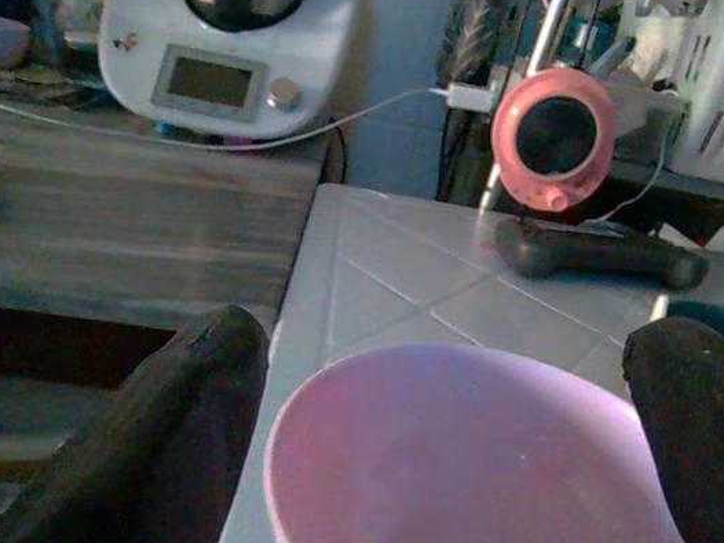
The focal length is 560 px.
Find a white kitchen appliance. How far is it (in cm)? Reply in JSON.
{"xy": [181, 70], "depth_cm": 64.3}
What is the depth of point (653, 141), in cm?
62.6
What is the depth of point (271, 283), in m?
0.38
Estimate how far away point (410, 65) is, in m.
0.85
